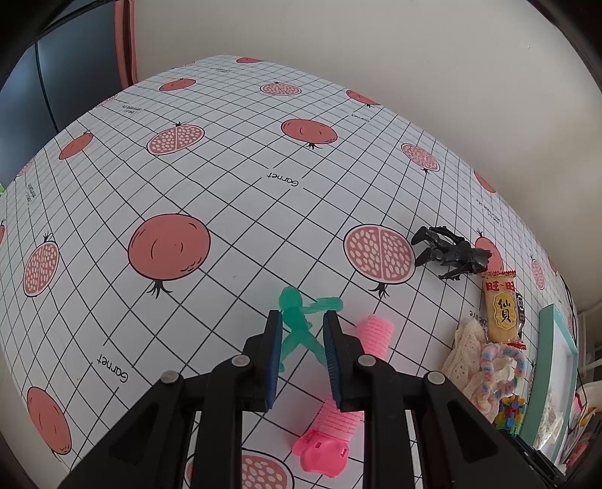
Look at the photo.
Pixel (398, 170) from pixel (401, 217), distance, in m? about 0.085 meters
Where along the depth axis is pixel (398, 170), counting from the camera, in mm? about 262 millimeters
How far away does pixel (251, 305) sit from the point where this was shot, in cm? about 15.3 centimeters
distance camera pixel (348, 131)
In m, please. about 0.282 meters
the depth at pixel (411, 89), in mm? about 346 millimeters
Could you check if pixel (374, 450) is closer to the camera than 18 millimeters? no
